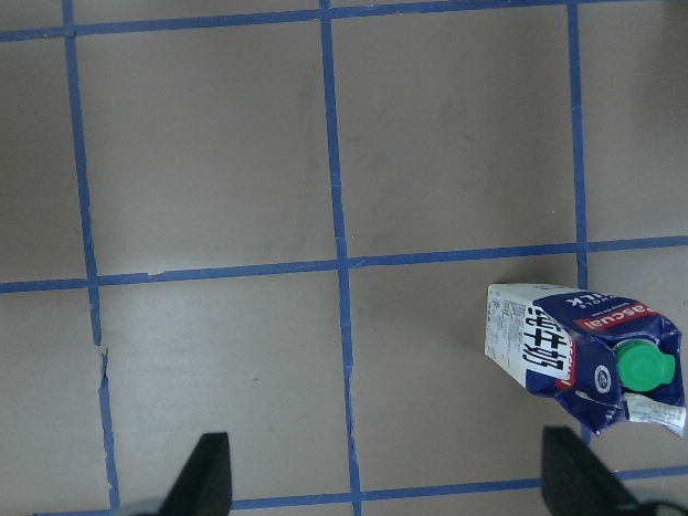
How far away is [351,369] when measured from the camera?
514 mm

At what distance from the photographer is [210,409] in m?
0.515

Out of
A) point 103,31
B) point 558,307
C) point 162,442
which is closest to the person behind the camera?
point 558,307

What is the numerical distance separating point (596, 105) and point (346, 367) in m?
0.353

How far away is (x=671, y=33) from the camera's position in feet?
1.606

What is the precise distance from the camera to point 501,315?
18.22 inches

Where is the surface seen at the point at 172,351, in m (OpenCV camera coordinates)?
(-0.169, 0.093, 0.509)

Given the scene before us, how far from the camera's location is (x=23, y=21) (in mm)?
479

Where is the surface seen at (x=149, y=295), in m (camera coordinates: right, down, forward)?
(-0.190, 0.037, 0.504)

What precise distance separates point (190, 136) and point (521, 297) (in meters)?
0.336

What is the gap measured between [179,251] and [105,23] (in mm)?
224

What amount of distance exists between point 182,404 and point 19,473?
182mm

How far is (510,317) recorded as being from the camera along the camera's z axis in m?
0.441

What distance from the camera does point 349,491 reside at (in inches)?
20.64

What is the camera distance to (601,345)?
0.327 meters

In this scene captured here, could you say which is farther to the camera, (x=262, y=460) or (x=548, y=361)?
(x=262, y=460)

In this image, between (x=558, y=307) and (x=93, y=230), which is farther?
(x=93, y=230)

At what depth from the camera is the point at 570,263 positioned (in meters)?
0.508

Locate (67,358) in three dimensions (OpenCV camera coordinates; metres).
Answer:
(-0.273, 0.099, 0.508)

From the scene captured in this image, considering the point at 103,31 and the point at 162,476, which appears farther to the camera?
the point at 162,476

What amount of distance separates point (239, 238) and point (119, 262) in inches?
4.66

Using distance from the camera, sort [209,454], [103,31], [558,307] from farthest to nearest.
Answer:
1. [103,31]
2. [558,307]
3. [209,454]

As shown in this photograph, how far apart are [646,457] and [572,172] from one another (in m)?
0.304
